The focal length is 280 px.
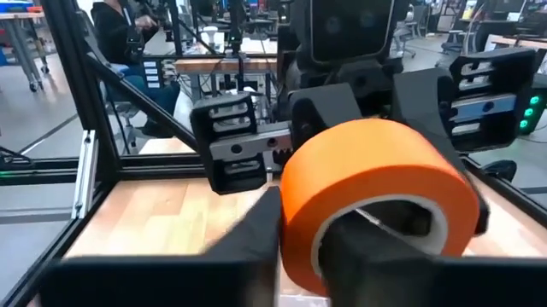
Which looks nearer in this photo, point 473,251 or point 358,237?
point 358,237

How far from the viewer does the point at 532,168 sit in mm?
2155

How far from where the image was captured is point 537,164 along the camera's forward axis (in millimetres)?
2205

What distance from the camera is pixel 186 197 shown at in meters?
0.497

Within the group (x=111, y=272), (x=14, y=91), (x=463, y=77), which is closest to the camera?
(x=111, y=272)

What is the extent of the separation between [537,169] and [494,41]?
195.7 cm

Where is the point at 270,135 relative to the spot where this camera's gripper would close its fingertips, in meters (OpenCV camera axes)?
(-0.011, -0.028, 0.044)

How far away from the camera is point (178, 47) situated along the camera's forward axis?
182.8 centimetres

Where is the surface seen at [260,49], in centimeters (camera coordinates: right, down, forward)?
(-7.9, -68.9, 184.5)

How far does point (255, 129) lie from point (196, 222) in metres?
0.327

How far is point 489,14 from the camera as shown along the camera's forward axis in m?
3.353

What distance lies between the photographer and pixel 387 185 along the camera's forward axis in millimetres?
74

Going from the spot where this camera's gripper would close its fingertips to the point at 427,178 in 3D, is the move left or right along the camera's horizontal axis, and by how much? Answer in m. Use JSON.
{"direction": "right", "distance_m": 0.031}

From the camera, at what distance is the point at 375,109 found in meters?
0.158

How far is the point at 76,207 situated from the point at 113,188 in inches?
3.01

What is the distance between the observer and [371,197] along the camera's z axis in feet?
0.247

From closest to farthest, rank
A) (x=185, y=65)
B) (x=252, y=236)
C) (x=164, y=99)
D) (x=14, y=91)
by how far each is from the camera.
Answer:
(x=252, y=236)
(x=185, y=65)
(x=164, y=99)
(x=14, y=91)

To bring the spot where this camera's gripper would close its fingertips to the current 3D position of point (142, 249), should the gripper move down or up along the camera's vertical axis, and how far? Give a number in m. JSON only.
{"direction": "down", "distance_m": 0.119}

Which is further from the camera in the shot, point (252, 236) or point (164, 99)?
point (164, 99)

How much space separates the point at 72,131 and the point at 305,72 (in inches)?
127.01

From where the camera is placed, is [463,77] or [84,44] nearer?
[463,77]

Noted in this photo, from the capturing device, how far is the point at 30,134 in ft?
8.568

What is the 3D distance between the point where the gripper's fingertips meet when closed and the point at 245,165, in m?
0.066

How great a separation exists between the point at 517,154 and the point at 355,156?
308.0 centimetres

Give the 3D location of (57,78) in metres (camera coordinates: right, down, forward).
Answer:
(-3.418, -1.172, 4.383)

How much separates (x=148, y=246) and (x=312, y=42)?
1.206 ft

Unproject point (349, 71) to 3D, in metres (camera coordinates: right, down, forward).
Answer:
(0.043, -0.045, 0.153)
